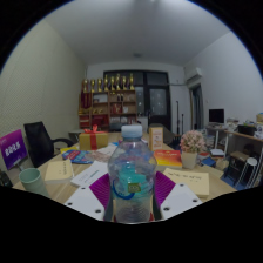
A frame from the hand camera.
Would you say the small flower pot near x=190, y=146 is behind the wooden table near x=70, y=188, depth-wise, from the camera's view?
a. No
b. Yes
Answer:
b.
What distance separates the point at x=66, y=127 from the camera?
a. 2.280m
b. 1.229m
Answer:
a.
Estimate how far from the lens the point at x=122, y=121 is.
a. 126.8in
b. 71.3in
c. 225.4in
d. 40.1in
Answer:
a.
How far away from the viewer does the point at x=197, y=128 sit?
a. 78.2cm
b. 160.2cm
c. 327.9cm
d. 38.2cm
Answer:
c.
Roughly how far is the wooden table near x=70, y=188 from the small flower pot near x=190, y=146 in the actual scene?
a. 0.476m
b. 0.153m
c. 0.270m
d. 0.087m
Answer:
a.
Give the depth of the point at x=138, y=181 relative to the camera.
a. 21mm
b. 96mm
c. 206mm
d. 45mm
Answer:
b.
